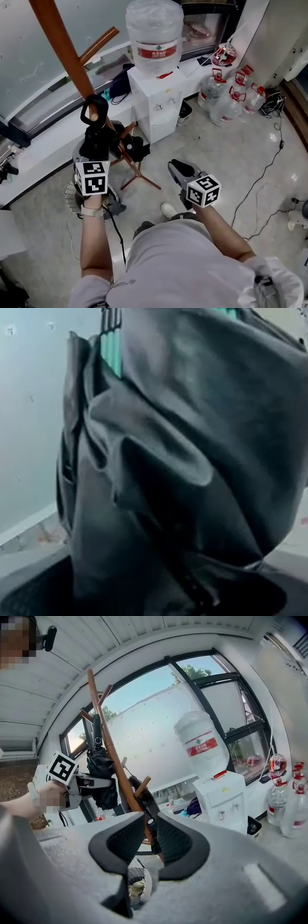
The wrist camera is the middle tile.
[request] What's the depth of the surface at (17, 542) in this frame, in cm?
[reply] 83.8 cm
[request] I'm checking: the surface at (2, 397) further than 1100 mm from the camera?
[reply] No
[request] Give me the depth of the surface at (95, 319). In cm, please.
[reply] 96.1 cm
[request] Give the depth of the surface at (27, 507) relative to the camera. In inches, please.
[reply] 32.6 in
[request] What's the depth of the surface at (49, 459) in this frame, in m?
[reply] 0.881 m
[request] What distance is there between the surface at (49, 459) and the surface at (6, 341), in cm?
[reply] 55.0 cm
